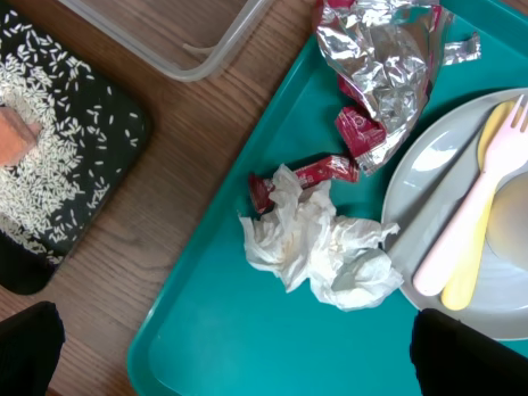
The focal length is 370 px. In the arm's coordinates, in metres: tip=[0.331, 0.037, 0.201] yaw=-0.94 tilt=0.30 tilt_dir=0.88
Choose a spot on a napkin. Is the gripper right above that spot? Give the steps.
Napkin: pixel (306, 244)
Spot straight below the gripper: (255, 197)
Gap right in the image: about 0.036 m
Gap up in the image: about -0.027 m
Image right, in the arm's axes = (cos(yaw), sin(yaw)) = (cos(-0.94), sin(-0.94)) = (0.590, -0.808)
Image up, in the arm's axes = (-sin(yaw), cos(yaw)) = (0.808, 0.590)
Move = gap right * image right + gap up * image up = 0.036 * (0.590, -0.808) + (-0.027) * (0.808, 0.590) = (-0.001, -0.045) m
Goal = tip + move = (0.331, 0.037) + (-0.001, -0.045) = (0.330, -0.008) m
Distance to move = sqrt((-0.001)^2 + (-0.045)^2) = 0.045 m
Lined up (within 0.02 m)? 0.045 >= 0.02, so no
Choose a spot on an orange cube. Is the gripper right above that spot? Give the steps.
Orange cube: pixel (2, 138)
Spot straight below the gripper: (255, 197)
Gap right in the image: about -0.195 m
Gap up in the image: about 0.041 m
Image right, in the arm's axes = (cos(yaw), sin(yaw)) = (cos(-0.94), sin(-0.94)) = (0.590, -0.808)
Image up, in the arm's axes = (-sin(yaw), cos(yaw)) = (0.808, 0.590)
Move = gap right * image right + gap up * image up = -0.195 * (0.590, -0.808) + 0.041 * (0.808, 0.590) = (-0.082, 0.182) m
Goal = tip + move = (0.331, 0.037) + (-0.082, 0.182) = (0.249, 0.219) m
Distance to move = sqrt((-0.082)^2 + 0.182^2) = 0.200 m
Lined up (within 0.02 m)? 0.200 >= 0.02, so no
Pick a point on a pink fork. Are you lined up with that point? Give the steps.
Pink fork: pixel (513, 143)
Spot straight below the gripper: (255, 197)
Gap right in the image: about 0.176 m
Gap up in the image: about 0.041 m
Image right, in the arm's axes = (cos(yaw), sin(yaw)) = (cos(-0.94), sin(-0.94)) = (0.590, -0.808)
Image up, in the arm's axes = (-sin(yaw), cos(yaw)) = (0.808, 0.590)
Move = gap right * image right + gap up * image up = 0.176 * (0.590, -0.808) + 0.041 * (0.808, 0.590) = (0.137, -0.118) m
Goal = tip + move = (0.331, 0.037) + (0.137, -0.118) = (0.468, -0.081) m
Distance to move = sqrt(0.137^2 + (-0.118)^2) = 0.181 m
Lined up (within 0.02 m)? 0.181 >= 0.02, so no
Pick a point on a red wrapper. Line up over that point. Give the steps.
Red wrapper: pixel (362, 132)
Spot straight below the gripper: (255, 197)
Gap right in the image: about 0.071 m
Gap up in the image: about 0.048 m
Image right, in the arm's axes = (cos(yaw), sin(yaw)) = (cos(-0.94), sin(-0.94)) = (0.590, -0.808)
Image up, in the arm's axes = (-sin(yaw), cos(yaw)) = (0.808, 0.590)
Move = gap right * image right + gap up * image up = 0.071 * (0.590, -0.808) + 0.048 * (0.808, 0.590) = (0.081, -0.029) m
Goal = tip + move = (0.331, 0.037) + (0.081, -0.029) = (0.412, 0.008) m
Distance to move = sqrt(0.081^2 + (-0.029)^2) = 0.086 m
Lined up already (within 0.02 m)? 0.086 >= 0.02, so no
